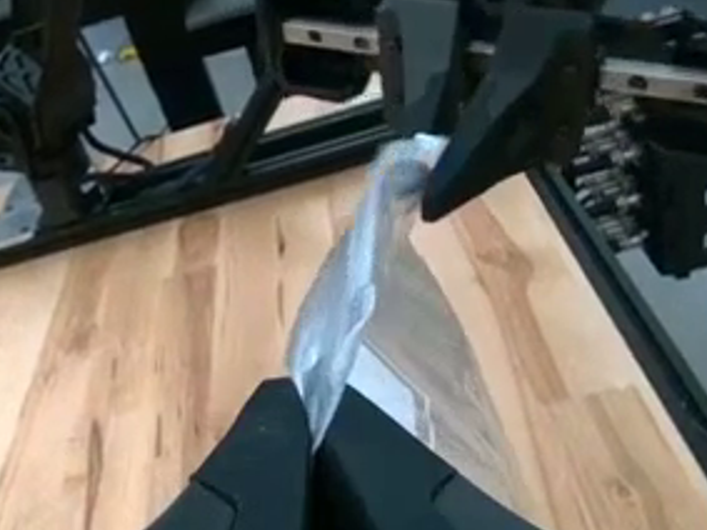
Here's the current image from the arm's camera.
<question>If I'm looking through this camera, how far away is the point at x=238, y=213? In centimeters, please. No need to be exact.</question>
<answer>68</answer>
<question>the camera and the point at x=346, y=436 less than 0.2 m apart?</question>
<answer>Yes.</answer>
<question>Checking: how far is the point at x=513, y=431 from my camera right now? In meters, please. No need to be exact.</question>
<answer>0.42</answer>
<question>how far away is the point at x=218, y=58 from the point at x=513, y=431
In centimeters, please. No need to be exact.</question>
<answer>74</answer>
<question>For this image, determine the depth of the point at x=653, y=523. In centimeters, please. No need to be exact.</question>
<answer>36</answer>
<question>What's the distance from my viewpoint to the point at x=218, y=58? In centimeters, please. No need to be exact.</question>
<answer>103</answer>
